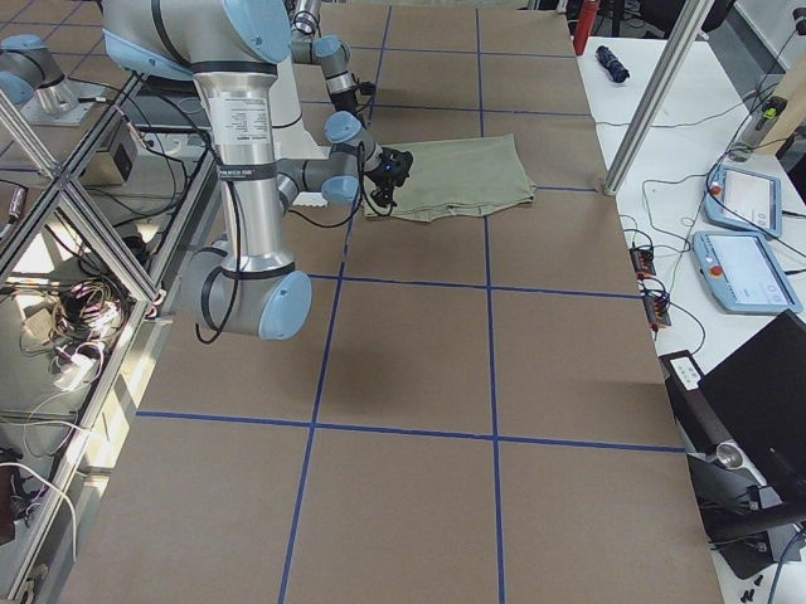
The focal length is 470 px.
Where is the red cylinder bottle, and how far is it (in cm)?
(586, 20), 199.2 cm
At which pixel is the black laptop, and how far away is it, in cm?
(744, 414), 91.4 cm
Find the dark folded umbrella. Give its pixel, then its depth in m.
(610, 63), 2.021 m
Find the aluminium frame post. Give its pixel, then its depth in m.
(686, 33), 1.033 m
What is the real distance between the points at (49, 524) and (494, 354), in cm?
163.2
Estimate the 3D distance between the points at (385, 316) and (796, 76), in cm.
155.3
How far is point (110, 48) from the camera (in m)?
0.643
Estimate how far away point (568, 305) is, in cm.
120.8
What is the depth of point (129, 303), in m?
2.049
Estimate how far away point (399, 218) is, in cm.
138.0
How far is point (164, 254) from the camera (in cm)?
222.9
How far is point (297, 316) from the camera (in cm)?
77.8
